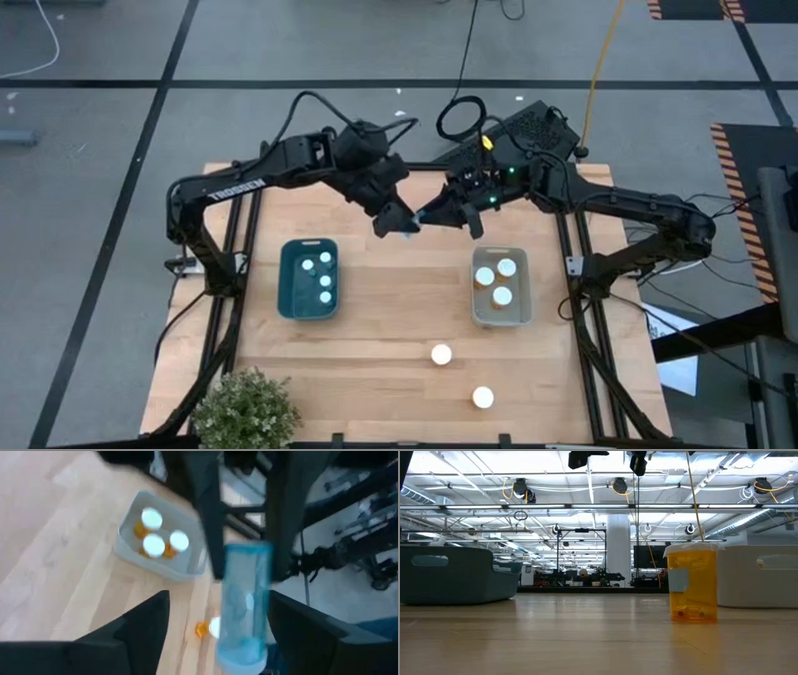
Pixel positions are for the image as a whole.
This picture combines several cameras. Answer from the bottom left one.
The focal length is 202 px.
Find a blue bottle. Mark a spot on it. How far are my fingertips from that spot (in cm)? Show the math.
Where the fingertips would meet: at (219, 600), depth ≈ 11.0 cm
Blue bottle: at (244, 606), depth ≈ 9.3 cm
Forward = object depth − fingertip depth = 9.3 − 11.0 = -1.7 cm
Right of the fingertips ≈ 1.0 cm
Down from the fingertips ≈ 0.0 cm
Total distance = √(forward² + right² + down²) = √((-1.7)² + 1.0² + 0.0²) = 2.0 cm
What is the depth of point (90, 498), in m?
0.431
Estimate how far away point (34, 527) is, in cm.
35.5
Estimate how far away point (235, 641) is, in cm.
9.6
